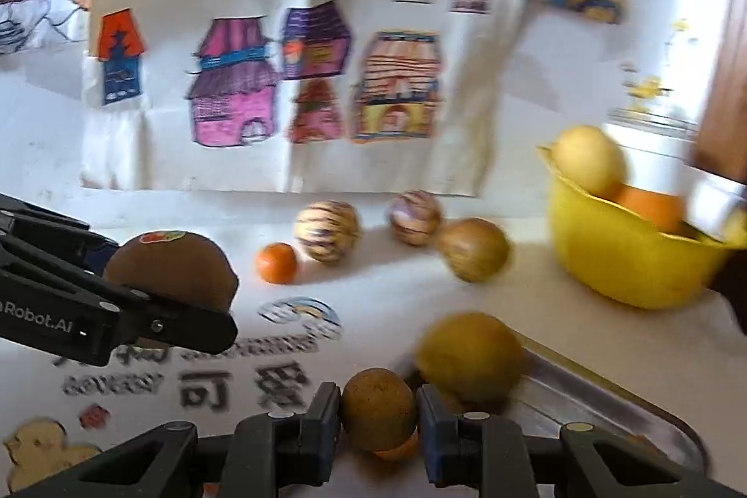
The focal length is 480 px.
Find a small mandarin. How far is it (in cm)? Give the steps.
Pixel: (277, 263)
Endpoints: (255, 263), (299, 263)
Size in pixels = 299 − 255 = 44 px
True size ≈ 3.4 cm
Depth = focal length × true size / size in pixels = 480 × 3.4 / 44 = 37.1 cm
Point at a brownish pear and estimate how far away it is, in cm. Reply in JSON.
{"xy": [475, 250], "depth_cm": 36.5}
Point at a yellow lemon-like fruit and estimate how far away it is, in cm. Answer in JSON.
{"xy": [472, 360], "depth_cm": 25.4}
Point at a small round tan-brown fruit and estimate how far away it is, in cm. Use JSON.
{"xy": [378, 412], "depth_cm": 13.7}
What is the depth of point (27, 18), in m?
0.265
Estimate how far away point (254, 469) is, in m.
0.074
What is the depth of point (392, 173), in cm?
43.5
